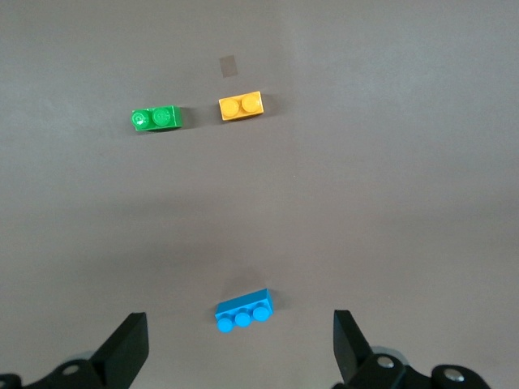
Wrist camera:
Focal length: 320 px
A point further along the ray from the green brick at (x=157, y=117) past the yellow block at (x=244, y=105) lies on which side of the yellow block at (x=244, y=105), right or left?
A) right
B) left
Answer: A
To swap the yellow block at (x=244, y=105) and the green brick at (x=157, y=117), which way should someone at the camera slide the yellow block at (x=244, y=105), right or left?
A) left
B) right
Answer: A
